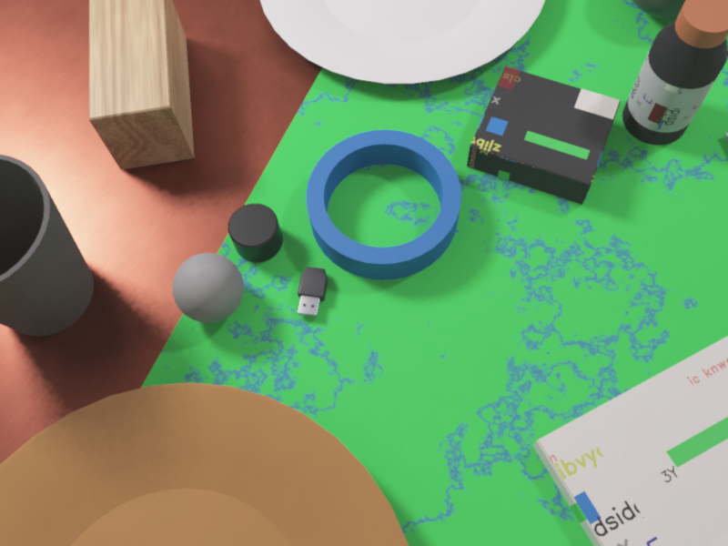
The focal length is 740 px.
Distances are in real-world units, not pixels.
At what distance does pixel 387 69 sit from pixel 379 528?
1.017 ft

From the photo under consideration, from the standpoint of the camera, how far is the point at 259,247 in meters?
0.459

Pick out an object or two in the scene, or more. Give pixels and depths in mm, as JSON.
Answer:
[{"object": "USB stick", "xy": [311, 291], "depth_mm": 459}, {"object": "block", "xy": [139, 82], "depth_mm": 471}, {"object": "bottle", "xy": [678, 73], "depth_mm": 440}]

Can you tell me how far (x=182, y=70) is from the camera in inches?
20.61

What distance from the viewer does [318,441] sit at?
1.337ft

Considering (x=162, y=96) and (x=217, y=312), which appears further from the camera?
(x=162, y=96)

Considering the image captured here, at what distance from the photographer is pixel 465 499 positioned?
0.412 metres

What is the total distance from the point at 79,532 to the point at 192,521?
63mm

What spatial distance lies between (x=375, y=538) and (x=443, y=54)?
1.092 ft

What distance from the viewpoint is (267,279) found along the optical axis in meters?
0.473

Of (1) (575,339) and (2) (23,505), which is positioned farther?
(1) (575,339)

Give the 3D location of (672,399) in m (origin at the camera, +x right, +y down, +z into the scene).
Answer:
(0.174, 0.071, 0.415)

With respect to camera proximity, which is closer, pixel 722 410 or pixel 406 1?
pixel 722 410

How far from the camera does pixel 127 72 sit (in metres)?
0.475

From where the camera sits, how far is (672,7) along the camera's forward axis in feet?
1.685

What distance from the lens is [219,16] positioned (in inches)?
22.43

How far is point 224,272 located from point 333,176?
0.102m

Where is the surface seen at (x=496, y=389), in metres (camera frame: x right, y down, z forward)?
(0.079, 0.069, 0.437)
